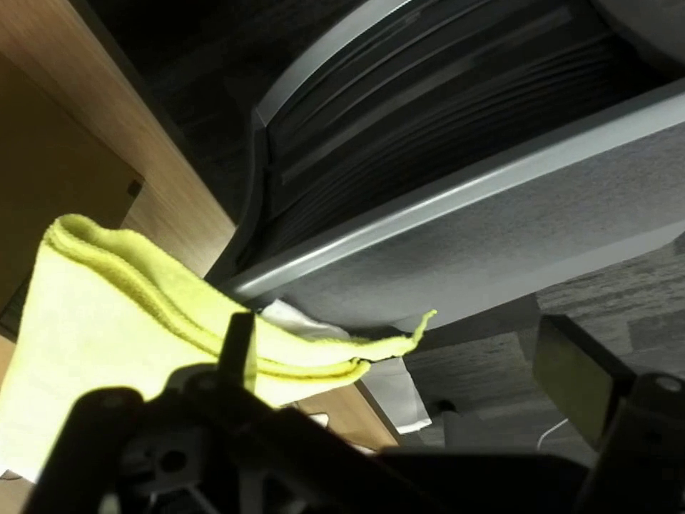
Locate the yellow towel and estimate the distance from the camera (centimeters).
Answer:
(75, 335), 23.3 centimeters

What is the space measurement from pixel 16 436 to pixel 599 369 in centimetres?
28.6

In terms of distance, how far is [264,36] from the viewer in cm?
122.2

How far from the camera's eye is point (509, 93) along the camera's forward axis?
504 millimetres

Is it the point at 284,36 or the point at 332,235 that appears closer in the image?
the point at 332,235

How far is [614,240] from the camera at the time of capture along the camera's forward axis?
7.76 inches

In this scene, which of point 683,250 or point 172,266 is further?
point 683,250

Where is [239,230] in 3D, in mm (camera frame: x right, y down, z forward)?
(-118, -30, 588)

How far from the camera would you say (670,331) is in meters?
1.74

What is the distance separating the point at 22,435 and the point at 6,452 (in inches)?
0.91

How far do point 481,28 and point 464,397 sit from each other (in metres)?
1.62

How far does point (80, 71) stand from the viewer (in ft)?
1.68

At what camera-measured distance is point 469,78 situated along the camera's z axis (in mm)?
567

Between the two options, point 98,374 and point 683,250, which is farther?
point 683,250

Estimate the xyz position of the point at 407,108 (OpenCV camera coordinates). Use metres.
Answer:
(0.070, -0.164, 0.587)

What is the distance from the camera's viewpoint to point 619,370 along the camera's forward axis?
13.1 cm

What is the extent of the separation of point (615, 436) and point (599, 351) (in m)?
0.04

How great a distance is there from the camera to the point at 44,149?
489 millimetres
